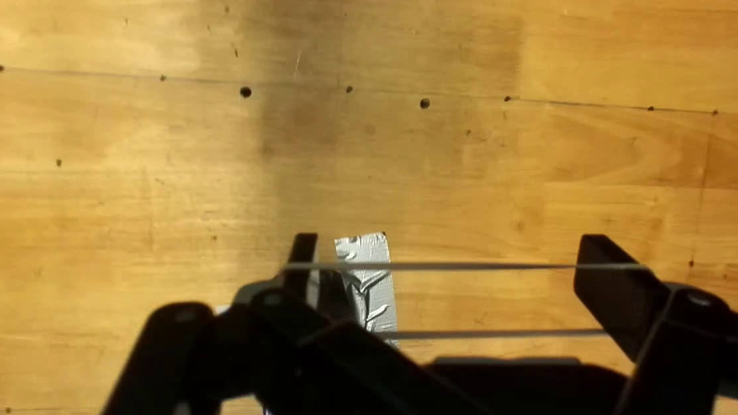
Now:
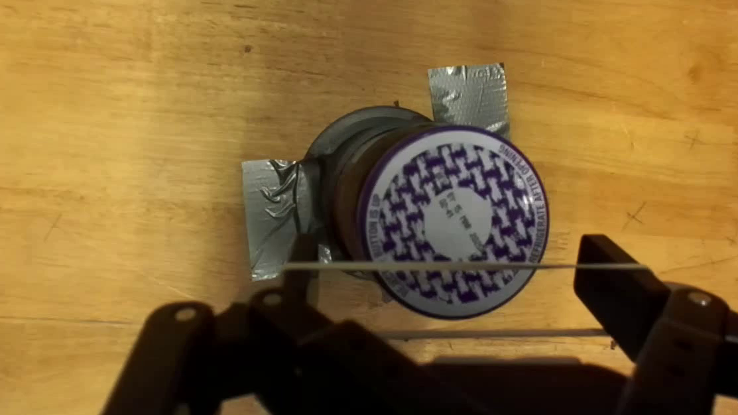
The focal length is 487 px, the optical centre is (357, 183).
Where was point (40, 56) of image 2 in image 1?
[84, 254]
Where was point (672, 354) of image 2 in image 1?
on the gripper
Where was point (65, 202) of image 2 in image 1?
[107, 339]
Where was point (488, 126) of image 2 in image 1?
[376, 273]
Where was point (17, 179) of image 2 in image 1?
[76, 328]
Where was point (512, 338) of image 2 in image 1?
hidden
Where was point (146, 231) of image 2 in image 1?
hidden
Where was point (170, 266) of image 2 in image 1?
hidden
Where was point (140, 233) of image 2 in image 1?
hidden
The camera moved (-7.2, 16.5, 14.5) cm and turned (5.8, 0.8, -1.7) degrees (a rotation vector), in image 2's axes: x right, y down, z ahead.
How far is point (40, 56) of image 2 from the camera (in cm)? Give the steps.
Match in image 1: (84, 254)
Lens distortion: small
With the camera's turn undone = (84, 254) rotated by (-5.8, -0.8, 1.7) degrees = (67, 298)
Shift in y = 298 - 56 = 242 px
Pixels from centre = 298 - 183 = 115 px
Depth = (focal length * move down - pixels from centre * move ahead) / shift = (487 * 16.5 - 115 * 14.5) / 242 = (8035.5 - 1667.5) / 242 = 6368 / 242 = 26.3 cm
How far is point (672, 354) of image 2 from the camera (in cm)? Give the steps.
Match in image 1: it moves with the camera, so can't triangulate
Estimated depth: about 8.9 cm
